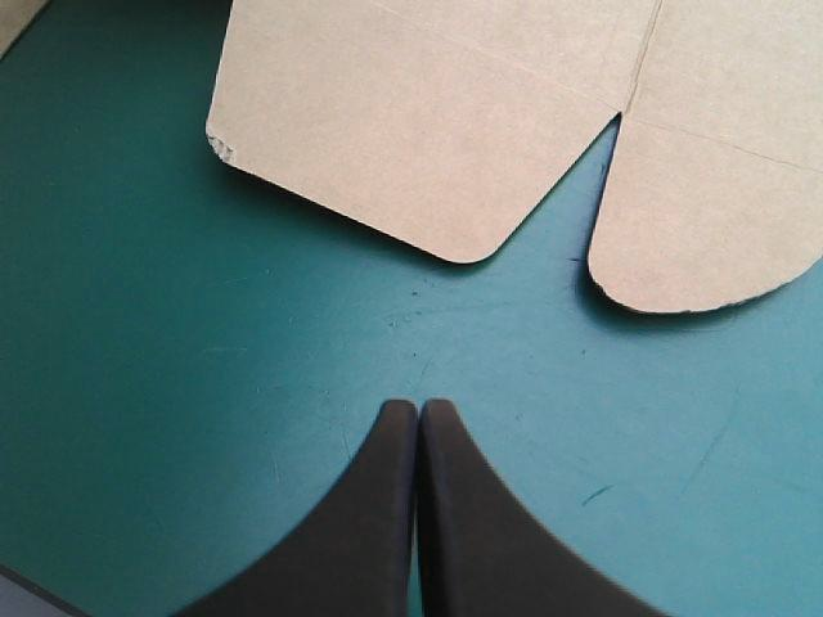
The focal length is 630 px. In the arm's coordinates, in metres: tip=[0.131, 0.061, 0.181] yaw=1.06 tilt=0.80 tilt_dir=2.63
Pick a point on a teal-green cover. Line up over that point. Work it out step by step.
Teal-green cover: at (193, 386)
Spot straight below the gripper: (410, 503)
Error right in the image ≈ -0.080 m
Error up in the image ≈ 0.039 m
Image right, in the arm's axes = (cos(yaw), sin(yaw)) = (cos(1.06), sin(1.06)) = (0.489, 0.872)
Image up, in the arm's axes = (-sin(yaw), cos(yaw)) = (-0.872, 0.489)
Move = error right × image right + error up × image up = -0.080 × (0.489, 0.872) + 0.039 × (-0.872, 0.489) = (-0.073, -0.051) m
Target = tip + move = (0.131, 0.061) + (-0.073, -0.051) = (0.058, 0.010) m
Length of the move = √((-0.073)² + (-0.051)²) = 0.089 m
Lined up before moving (within 0.02 m)? 0.089 ≥ 0.02, so no
